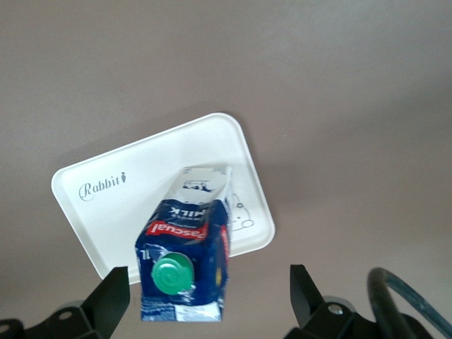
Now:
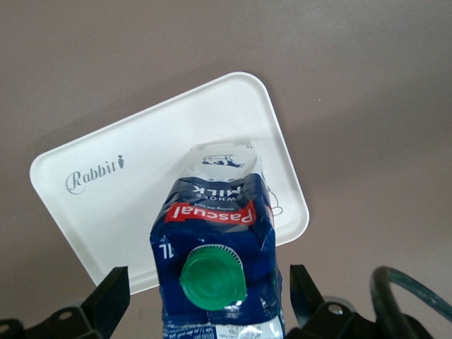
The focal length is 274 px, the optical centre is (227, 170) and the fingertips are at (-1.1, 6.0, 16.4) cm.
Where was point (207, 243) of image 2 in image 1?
[171, 251]
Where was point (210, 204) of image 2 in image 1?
[180, 222]
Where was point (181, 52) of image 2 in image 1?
[173, 95]
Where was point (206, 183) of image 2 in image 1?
[182, 205]
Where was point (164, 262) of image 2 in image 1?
[143, 262]
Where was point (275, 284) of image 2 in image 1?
[215, 281]
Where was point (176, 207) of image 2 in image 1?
[155, 224]
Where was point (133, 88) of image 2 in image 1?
[135, 121]
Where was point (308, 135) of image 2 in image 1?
[274, 164]
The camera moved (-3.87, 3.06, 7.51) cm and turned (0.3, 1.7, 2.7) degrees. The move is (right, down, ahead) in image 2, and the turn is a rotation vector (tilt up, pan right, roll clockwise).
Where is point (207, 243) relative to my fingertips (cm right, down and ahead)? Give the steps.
Same point in image 1: (171, 251)
Lens distortion: small
With the camera's turn undone = (171, 251) rotated by (-0.3, -1.7, -2.7) degrees = (166, 256)
Shift in x = 166 - 207 = -41 px
Pixels from centre = 166 - 227 = -61 px
Depth = (focal length * move right - pixels from centre * move ahead) / shift = (274 * (-3.87) - (-61) * 7.51) / (-41) = (-1060.38 - (-458.11)) / (-41) = -602.27 / (-41) = 14.7 cm
Right of the camera = (x - centre x) * depth / focal length = (207 - 227) * 14.7 / 274 = -1.1 cm
Down from the camera = (y - centre y) * depth / focal length = (243 - 170) * 14.7 / 274 = 3.9 cm
Offset = (right, down, depth) - fingertips = (-1.1, 3.9, 14.7) - (-1.1, 6.0, 16.4) = (0.0, -2.1, -1.7) cm
Would closing now pinch that exact spot? no
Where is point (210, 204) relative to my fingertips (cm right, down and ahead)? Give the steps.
Same point in image 1: (180, 222)
Lens distortion: small
With the camera's turn undone = (180, 222) rotated by (-0.3, -1.7, -2.7) degrees = (174, 226)
Shift in x = 174 - 210 = -36 px
Pixels from centre = 174 - 227 = -53 px
Depth = (focal length * move right - pixels from centre * move ahead) / shift = (274 * (-3.87) - (-53) * 7.51) / (-36) = (-1060.38 - (-398.03)) / (-36) = -662.35 / (-36) = 18.4 cm
Right of the camera = (x - centre x) * depth / focal length = (210 - 227) * 18.4 / 274 = -1.1 cm
Down from the camera = (y - centre y) * depth / focal length = (204 - 170) * 18.4 / 274 = 2.3 cm
Offset = (right, down, depth) - fingertips = (-1.1, 2.3, 18.4) - (-1.1, 6.0, 16.4) = (0.0, -3.7, 2.0) cm
Would closing now pinch that exact spot? no
